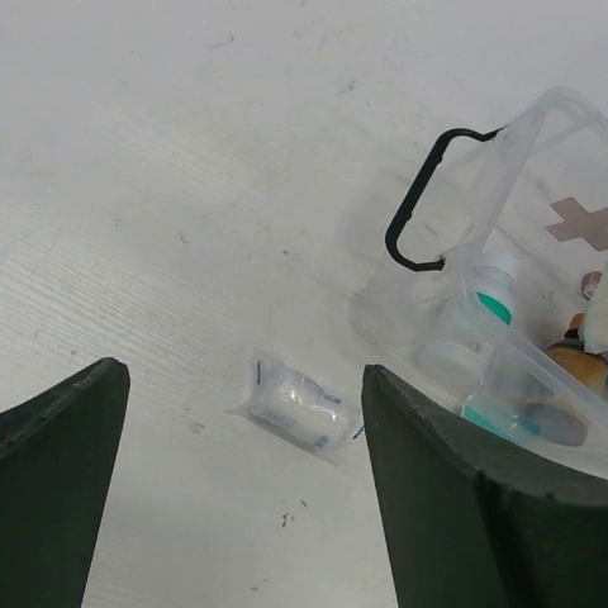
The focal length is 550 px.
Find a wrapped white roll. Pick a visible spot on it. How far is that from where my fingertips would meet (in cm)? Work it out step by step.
Where the fingertips would meet: at (241, 373), depth: about 14.9 cm
Wrapped white roll: at (300, 403), depth: about 33.2 cm
Ahead = object depth - fingertip depth = 33.2 - 14.9 = 18.3 cm
Right of the fingertips: about 3.0 cm
Down from the fingertips: about 3.9 cm
Distance = sqrt(ahead^2 + right^2 + down^2) = sqrt(18.3^2 + 3.0^2 + 3.9^2) = 18.9 cm
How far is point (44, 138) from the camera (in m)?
0.333
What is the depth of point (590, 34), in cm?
52.0
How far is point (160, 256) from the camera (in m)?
0.347
